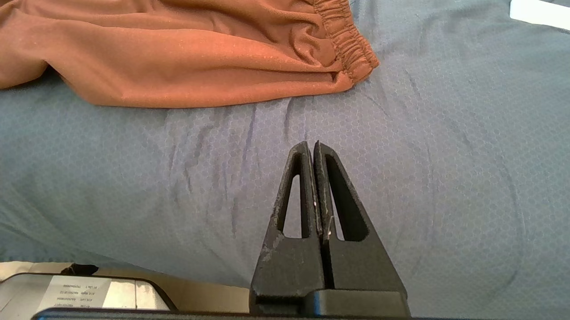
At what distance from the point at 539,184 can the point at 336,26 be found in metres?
0.26

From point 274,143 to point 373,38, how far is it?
0.20 meters

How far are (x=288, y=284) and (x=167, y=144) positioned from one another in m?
0.26

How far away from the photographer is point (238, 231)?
0.30 metres

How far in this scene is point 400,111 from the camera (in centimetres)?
31.1

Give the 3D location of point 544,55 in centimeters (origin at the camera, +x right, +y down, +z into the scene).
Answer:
(31.6, -13.0, 34.8)

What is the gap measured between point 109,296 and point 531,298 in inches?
24.50

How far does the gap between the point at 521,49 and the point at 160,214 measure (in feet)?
1.57

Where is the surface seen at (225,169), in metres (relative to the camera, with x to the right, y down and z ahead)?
(-0.061, 0.008, 0.287)

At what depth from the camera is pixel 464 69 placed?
340 millimetres

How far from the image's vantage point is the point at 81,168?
0.968ft

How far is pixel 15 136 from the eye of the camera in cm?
29.7

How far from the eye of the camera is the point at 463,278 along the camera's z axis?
0.29 meters

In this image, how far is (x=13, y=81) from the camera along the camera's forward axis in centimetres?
29.6

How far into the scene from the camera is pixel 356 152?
0.29 m

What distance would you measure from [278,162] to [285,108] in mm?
61

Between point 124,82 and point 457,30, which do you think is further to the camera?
point 457,30

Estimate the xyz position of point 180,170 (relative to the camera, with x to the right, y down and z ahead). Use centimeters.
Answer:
(-10.8, 0.9, 29.0)

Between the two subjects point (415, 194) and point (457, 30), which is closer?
point (415, 194)

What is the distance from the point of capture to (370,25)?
0.37 m
